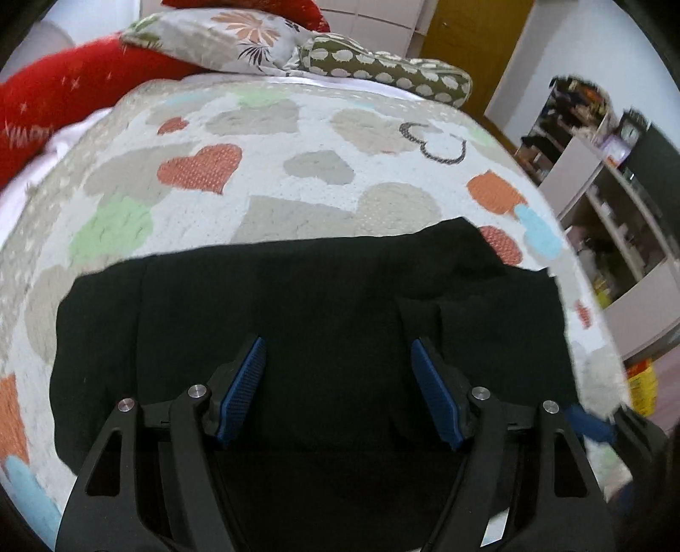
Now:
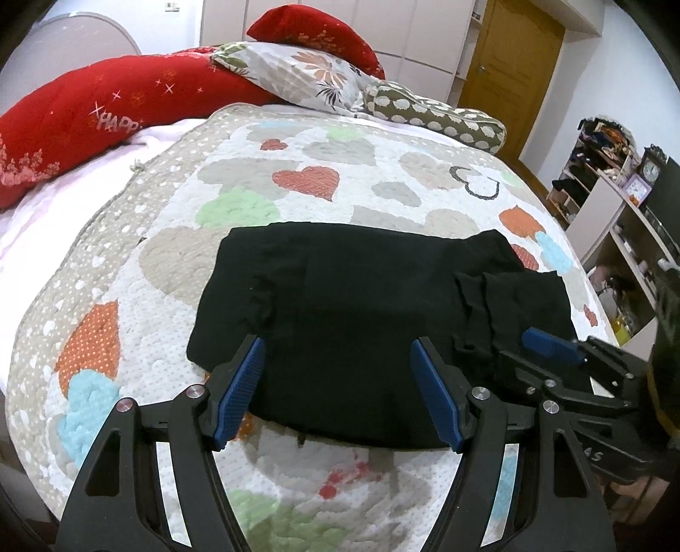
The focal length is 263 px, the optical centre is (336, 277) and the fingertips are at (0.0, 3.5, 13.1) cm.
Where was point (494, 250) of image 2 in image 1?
[462, 254]
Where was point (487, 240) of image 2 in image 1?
[451, 239]
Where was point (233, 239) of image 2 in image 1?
[67, 299]
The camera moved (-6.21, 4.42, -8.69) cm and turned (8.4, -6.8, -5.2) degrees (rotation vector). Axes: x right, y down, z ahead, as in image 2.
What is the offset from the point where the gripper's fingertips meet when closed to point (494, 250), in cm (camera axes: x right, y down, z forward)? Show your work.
Match in image 1: (462, 254)
Lens distortion: large, but it has little effect on this depth
With the camera's turn undone = (462, 254) rotated by (-8.4, 6.8, 5.2) degrees = (503, 306)
Parallax in y = 306 − 250 = 56 px
Pixels from centre = 306 − 277 = 29 px
Depth = (focal length × move down − pixels from centre × move ahead) ÷ parallax = (263 × 4.42 − 29 × (-8.69)) ÷ 56 = (1162.46 − (-252.01)) ÷ 56 = 1414.47 ÷ 56 = 25.3 cm
Right of the camera ≈ 17.5 cm
Down from the camera ≈ -3.0 cm
Offset = (right, down, depth) − fingertips = (17.5, -3.0, 25.3) − (0.0, 3.5, 13.1) = (17.5, -6.5, 12.2) cm
Between the fingers? no
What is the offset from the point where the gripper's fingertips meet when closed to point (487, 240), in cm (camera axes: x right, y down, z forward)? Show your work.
Match in image 1: (451, 239)
Lens distortion: large, but it has little effect on this depth
With the camera's turn undone = (451, 239) rotated by (-8.4, 6.8, 5.2) degrees = (491, 289)
Parallax in y = 289 − 240 = 49 px
Pixels from centre = 289 − 277 = 12 px
Depth = (focal length × move down − pixels from centre × move ahead) ÷ parallax = (263 × 4.42 − 12 × (-8.69)) ÷ 49 = (1162.46 − (-104.28)) ÷ 49 = 1266.74 ÷ 49 = 25.9 cm
Right of the camera ≈ 17.0 cm
Down from the camera ≈ -4.1 cm
Offset = (right, down, depth) − fingertips = (17.0, -4.1, 25.9) − (0.0, 3.5, 13.1) = (17.0, -7.6, 12.8) cm
Between the fingers? no
